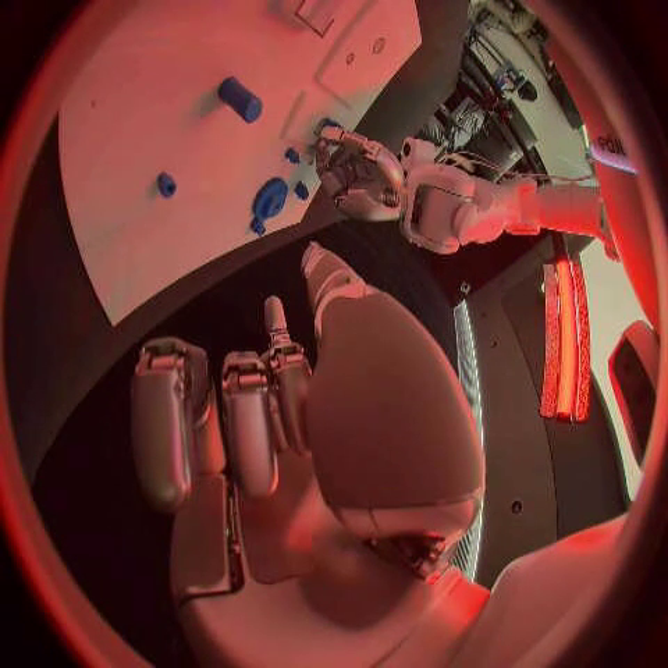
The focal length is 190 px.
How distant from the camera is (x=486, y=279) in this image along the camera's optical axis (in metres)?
2.07

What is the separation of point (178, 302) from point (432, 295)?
232.3cm

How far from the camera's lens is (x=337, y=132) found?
0.19 meters

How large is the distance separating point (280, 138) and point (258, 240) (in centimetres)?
19.0

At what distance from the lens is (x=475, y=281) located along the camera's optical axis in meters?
2.16

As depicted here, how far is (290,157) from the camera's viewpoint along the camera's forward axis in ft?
0.68

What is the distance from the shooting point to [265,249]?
15.54 inches

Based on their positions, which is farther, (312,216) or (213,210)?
(312,216)

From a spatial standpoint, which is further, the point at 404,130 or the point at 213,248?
the point at 404,130

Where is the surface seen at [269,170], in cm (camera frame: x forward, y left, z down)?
(20.5, 7.8, -17.2)

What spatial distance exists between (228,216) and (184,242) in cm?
6.6

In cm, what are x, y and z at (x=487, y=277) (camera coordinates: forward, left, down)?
(205.0, -225.3, -62.9)

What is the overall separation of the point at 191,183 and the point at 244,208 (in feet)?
0.34

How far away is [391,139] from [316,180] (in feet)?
0.97

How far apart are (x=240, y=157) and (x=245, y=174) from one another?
0.03 metres

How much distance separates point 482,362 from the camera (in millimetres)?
1596

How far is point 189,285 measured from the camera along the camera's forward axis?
24.9cm

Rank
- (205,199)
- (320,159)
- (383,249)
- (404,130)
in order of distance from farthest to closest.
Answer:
(383,249) > (404,130) > (320,159) > (205,199)

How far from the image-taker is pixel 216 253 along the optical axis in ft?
0.80

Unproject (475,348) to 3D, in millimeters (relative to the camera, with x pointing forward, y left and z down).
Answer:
(1759, -1675, 142)

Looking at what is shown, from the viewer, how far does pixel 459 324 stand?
2138 mm

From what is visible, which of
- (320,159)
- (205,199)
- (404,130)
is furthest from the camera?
(404,130)

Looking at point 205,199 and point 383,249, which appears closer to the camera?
point 205,199
